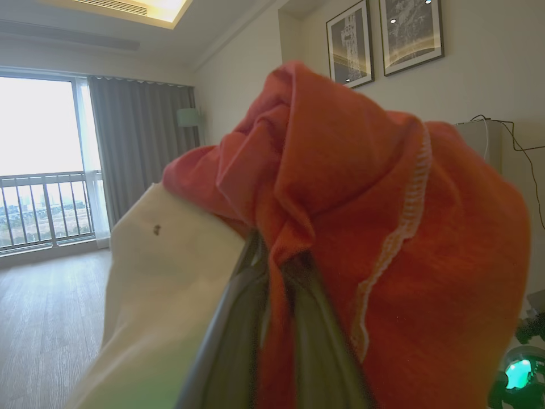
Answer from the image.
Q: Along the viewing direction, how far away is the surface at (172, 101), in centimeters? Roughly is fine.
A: ~339 cm.
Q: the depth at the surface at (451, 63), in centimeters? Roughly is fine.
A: ~158 cm.
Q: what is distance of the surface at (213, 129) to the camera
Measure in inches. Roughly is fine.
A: ~129 in.
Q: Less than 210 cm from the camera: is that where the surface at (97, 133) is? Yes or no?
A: No.
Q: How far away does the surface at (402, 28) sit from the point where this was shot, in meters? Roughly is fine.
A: ~1.81 m.
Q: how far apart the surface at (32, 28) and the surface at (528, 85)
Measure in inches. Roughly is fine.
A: ~145 in.
